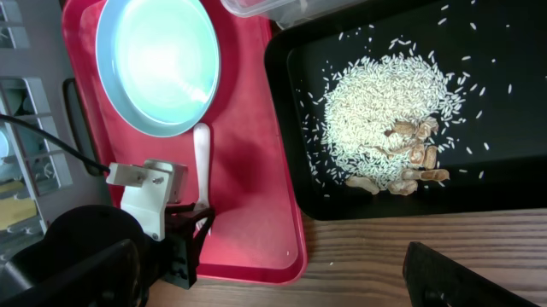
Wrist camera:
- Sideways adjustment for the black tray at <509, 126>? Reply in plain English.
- About 20.3 centimetres right, I think.
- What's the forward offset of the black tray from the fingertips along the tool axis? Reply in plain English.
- 15.2 centimetres in the pointing direction.
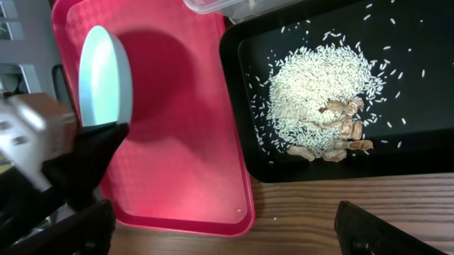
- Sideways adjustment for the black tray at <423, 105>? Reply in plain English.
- About 20.3 centimetres right, I think.
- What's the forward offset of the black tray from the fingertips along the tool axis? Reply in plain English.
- 15.2 centimetres in the pointing direction.
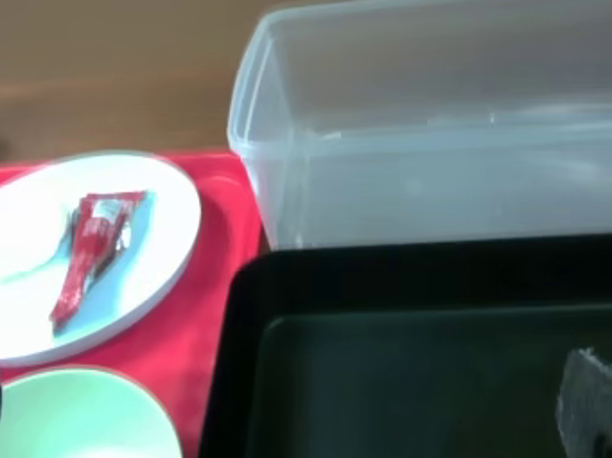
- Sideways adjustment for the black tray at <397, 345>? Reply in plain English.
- About 5.8 centimetres right, I think.
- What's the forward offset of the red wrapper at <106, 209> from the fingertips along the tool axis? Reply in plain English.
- 28.0 centimetres in the pointing direction.
